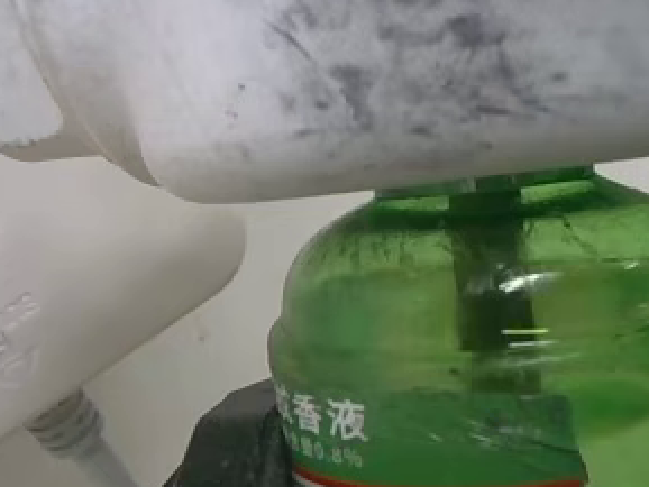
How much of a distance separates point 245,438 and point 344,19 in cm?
3.9

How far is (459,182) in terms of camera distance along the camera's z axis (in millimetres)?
66

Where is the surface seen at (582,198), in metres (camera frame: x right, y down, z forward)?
(0.020, -0.004, 0.067)

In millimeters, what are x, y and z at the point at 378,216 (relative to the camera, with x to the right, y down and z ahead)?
(4, -2, 71)

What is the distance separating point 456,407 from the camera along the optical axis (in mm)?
64

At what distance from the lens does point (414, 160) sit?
57 millimetres

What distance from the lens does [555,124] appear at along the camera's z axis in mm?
55

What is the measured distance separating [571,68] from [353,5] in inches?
0.54

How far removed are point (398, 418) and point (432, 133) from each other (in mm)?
23

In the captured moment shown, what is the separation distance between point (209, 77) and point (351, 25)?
0.010m

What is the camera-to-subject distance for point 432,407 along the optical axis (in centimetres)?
6.5

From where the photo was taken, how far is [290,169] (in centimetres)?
6.0

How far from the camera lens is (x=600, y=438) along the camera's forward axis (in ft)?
0.207

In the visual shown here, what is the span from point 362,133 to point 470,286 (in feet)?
0.049

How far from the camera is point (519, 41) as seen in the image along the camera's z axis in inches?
2.11

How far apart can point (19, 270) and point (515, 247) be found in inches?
4.03

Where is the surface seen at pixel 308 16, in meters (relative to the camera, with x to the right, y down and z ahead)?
(-0.001, -0.014, 0.056)

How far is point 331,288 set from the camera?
0.071 m
